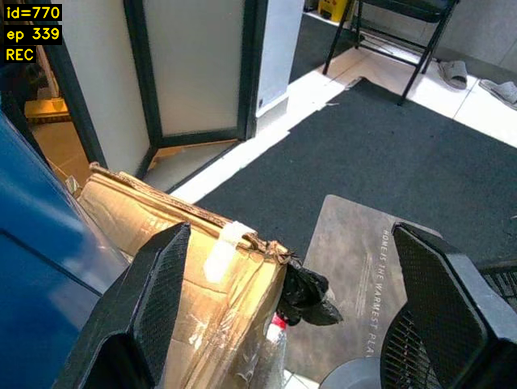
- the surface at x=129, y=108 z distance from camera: 84.2 centimetres.
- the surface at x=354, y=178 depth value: 102.5 centimetres.
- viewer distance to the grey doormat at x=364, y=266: 81.8 centimetres.
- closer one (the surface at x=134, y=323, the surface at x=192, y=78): The surface at x=134, y=323.
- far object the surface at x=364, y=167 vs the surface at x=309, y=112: The surface at x=309, y=112.
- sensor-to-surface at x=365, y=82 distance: 142.0 centimetres.
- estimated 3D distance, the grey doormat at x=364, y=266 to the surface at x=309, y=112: 64.9 centimetres.
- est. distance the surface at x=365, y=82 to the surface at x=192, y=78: 86.2 centimetres.
